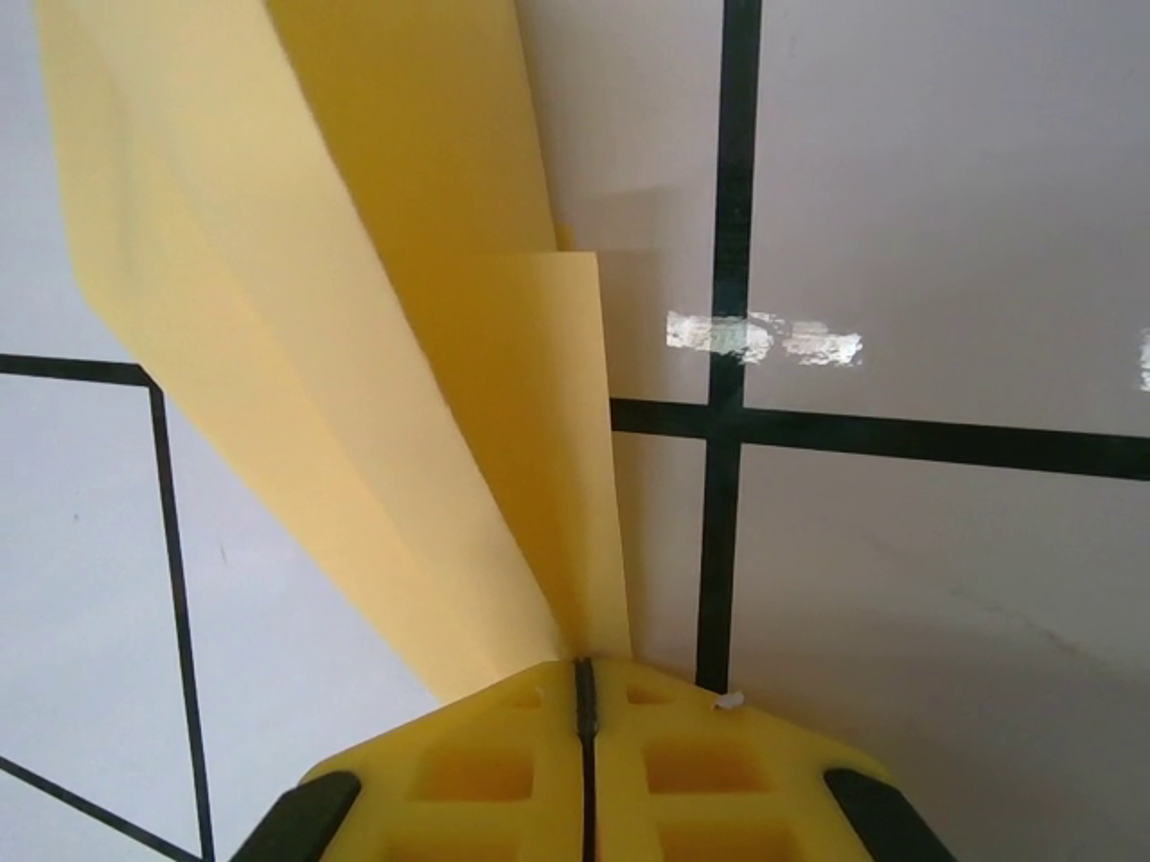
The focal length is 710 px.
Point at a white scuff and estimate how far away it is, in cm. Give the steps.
Pixel: (809, 342)
Opposite edges: (666, 336), (860, 341)
Size in pixels = √((860 - 666)² + (341 - 336)²) = 194 px
Actual size ≈ 2.1 cm
Depth = focal length × actual size / size in pixels = 710 × 2.1 / 194 = 7.7 cm
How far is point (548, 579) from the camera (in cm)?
8.0
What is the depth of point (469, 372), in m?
0.07
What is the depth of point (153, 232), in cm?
11.2
